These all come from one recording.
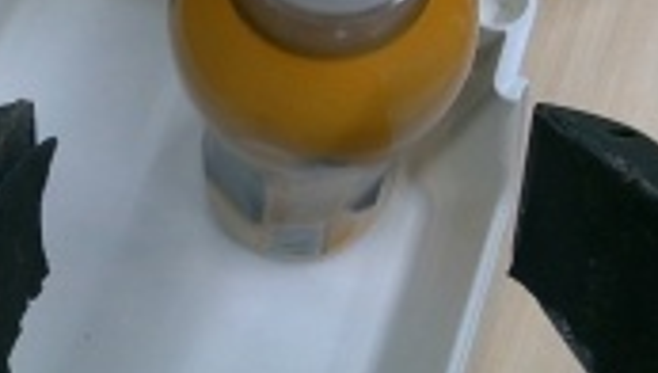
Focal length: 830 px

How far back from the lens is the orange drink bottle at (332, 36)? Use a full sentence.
Seen from the camera, the orange drink bottle at (332, 36) lies at a depth of 5.3 inches.

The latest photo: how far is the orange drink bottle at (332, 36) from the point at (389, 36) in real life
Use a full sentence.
In the real scene, the point at (389, 36) and the orange drink bottle at (332, 36) are separated by 0.4 inches, point to point.

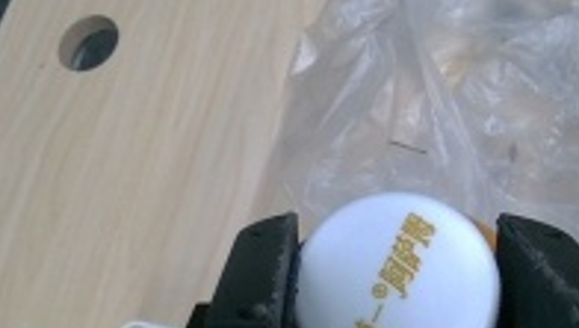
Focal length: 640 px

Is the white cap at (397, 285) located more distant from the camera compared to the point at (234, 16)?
no

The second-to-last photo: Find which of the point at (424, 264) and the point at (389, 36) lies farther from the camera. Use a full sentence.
Between the point at (389, 36) and the point at (424, 264), the one that lies farther from the camera is the point at (424, 264).

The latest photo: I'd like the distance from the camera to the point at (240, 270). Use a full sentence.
The point at (240, 270) lies at roughly 3.4 inches from the camera.

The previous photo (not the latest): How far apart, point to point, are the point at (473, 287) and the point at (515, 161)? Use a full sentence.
distance from the point at (473, 287) to the point at (515, 161) is roughly 1.5 inches

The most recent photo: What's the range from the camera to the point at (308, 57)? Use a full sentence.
The point at (308, 57) sits 16.6 inches from the camera.

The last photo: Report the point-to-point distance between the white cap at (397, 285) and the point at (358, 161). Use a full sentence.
The distance of the white cap at (397, 285) from the point at (358, 161) is about 8.8 inches.

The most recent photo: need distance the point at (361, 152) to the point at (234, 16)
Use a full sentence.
A string stretched from the point at (361, 152) to the point at (234, 16) would measure 8.3 inches.

